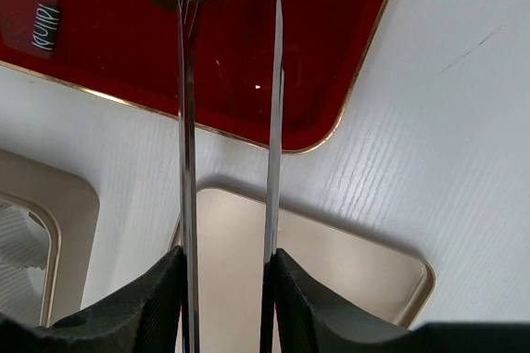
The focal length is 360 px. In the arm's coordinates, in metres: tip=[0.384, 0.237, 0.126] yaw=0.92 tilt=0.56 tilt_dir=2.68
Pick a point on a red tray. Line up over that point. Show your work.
Red tray: pixel (115, 44)
Where the gripper would land: (248, 186)
Offset right in the picture ≈ -0.085 m
Offset up in the picture ≈ 0.090 m
Picture right, in the arm's axes = (cos(yaw), sin(yaw)) = (cos(0.92), sin(0.92)) = (0.606, 0.796)
Picture up, in the arm's axes = (-sin(yaw), cos(yaw)) = (-0.796, 0.606)
Move = offset right × picture right + offset up × picture up = -0.085 × (0.606, 0.796) + 0.090 × (-0.796, 0.606) = (-0.123, -0.013) m
Goal = tip + move = (0.384, 0.237) + (-0.123, -0.013) = (0.261, 0.224) m
Length of the move = √((-0.123)² + (-0.013)²) = 0.124 m
Lined up before moving (within 0.02 m)? 0.124 ≥ 0.02, so no
